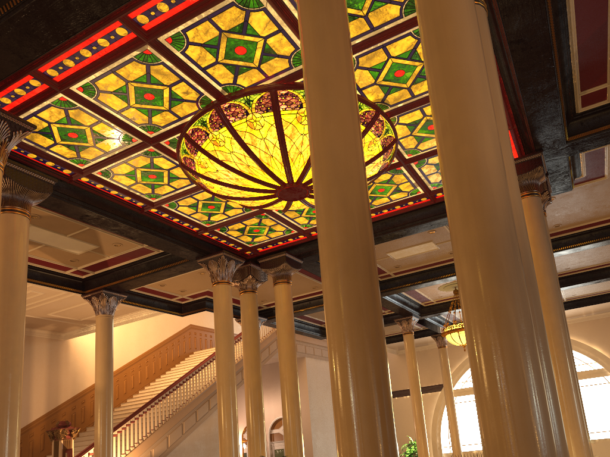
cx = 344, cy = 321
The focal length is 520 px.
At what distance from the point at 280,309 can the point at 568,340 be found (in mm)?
5243

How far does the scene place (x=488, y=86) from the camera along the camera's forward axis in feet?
9.72

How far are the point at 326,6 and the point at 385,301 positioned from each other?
11.4m

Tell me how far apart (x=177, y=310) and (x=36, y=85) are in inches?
337

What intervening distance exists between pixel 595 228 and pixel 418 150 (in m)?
6.01

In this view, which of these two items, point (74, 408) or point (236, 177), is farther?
point (74, 408)

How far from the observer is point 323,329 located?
1842cm

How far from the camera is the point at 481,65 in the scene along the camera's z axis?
295 centimetres

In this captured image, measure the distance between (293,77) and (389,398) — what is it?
4207 millimetres

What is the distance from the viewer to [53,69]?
5211 mm

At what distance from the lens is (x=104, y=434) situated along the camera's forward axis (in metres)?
10.5

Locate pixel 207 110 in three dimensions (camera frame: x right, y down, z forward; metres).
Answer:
(-1.61, -2.41, 5.92)

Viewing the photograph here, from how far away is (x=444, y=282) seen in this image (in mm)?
13320

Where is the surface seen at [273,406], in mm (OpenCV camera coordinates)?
(-2967, 3576, 21504)

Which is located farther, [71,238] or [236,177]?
[71,238]

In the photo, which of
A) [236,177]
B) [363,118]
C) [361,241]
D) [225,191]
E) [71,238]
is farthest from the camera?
[71,238]

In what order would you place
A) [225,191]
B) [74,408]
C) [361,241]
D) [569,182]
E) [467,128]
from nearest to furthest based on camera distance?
[467,128] < [361,241] < [225,191] < [569,182] < [74,408]

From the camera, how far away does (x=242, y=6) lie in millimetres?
4722

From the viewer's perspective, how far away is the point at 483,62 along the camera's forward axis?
9.78 ft

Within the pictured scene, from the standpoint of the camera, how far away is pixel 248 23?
491 cm

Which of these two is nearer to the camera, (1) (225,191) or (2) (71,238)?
(1) (225,191)

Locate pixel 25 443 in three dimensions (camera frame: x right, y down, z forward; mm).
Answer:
(-8690, 3361, 14145)

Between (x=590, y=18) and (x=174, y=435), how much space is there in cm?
1276
